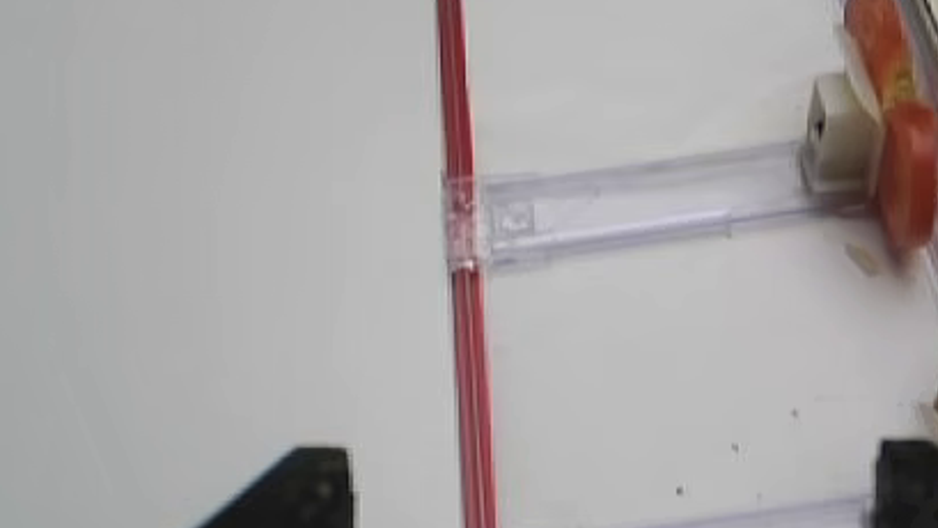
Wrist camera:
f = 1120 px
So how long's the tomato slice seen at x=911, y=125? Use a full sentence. End to end, the tomato slice seen at x=911, y=125 spans about 1.9 inches.
